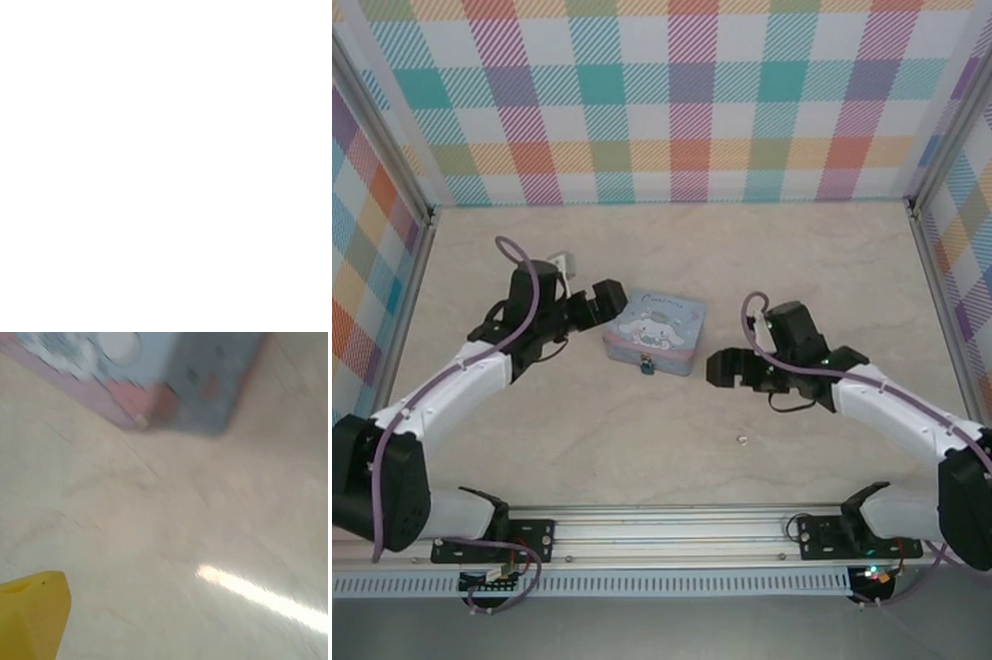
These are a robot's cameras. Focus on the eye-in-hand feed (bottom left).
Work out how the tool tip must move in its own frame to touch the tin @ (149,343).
Approximately 2.4 centimetres left, 5.9 centimetres up and 7.8 centimetres forward.

